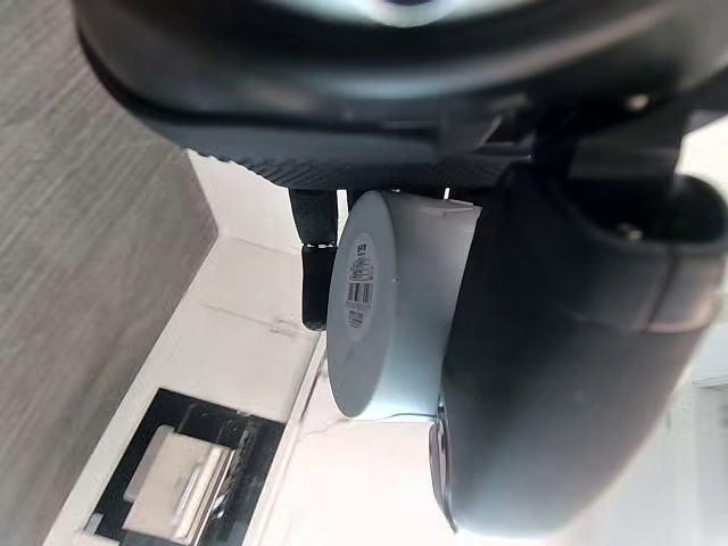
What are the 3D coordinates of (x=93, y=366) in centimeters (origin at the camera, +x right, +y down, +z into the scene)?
(-113.0, 30.5, 133.5)

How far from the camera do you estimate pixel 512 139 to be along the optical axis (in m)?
0.054

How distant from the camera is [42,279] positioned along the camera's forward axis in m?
1.013

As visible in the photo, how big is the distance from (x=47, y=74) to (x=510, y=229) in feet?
4.203

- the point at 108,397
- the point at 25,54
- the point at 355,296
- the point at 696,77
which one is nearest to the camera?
the point at 696,77

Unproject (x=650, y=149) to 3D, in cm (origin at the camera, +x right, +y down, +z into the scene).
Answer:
(3.6, -1.9, 4.5)

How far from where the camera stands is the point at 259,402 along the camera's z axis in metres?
1.611

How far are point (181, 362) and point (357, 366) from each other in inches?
71.75

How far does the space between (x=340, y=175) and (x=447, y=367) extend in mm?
54

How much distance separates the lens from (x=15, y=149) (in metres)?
0.822

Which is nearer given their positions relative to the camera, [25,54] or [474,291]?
[474,291]

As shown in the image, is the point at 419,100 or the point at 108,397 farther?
the point at 108,397

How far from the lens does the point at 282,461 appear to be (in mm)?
1533

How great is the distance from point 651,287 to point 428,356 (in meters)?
0.040

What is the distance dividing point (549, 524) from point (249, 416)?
1735mm

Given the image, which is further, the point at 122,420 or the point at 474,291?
the point at 122,420

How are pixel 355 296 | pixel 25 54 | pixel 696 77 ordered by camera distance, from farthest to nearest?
pixel 25 54, pixel 355 296, pixel 696 77

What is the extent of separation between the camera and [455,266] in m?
0.073

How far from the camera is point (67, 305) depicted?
3.717 feet

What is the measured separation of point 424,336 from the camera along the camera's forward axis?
0.071 meters

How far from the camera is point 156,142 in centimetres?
128.0

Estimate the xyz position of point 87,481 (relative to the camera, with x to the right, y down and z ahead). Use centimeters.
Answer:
(-124.2, 81.6, 141.7)

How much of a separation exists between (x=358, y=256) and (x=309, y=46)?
0.179 feet
